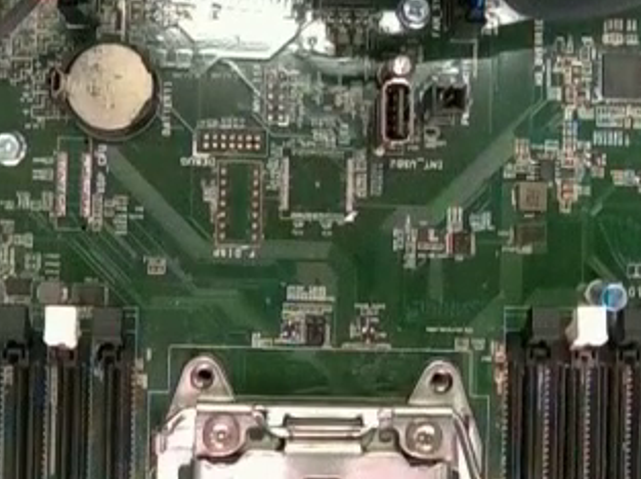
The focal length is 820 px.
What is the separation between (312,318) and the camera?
0.191 metres

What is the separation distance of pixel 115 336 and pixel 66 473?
0.038 m

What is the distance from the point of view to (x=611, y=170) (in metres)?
0.199

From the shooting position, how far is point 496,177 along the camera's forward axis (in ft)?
0.645

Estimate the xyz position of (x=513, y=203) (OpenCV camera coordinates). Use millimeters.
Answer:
(46, -8, 197)

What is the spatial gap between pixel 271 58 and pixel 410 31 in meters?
0.034

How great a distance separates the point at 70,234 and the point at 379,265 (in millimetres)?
73

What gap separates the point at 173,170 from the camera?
190 millimetres

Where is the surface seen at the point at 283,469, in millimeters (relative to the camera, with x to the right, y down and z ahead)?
(-8, 52, 182)

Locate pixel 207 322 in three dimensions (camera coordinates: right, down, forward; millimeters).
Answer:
(-26, 19, 189)

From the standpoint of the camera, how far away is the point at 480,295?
19.5 centimetres

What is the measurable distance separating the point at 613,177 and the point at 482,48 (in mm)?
44

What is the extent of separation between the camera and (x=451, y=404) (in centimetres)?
19.1

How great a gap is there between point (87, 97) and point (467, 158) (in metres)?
0.090

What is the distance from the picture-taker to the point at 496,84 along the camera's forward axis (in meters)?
0.198

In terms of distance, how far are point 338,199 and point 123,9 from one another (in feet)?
0.223

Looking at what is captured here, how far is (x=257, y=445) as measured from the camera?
18.3 cm

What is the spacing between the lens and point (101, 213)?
0.618 feet
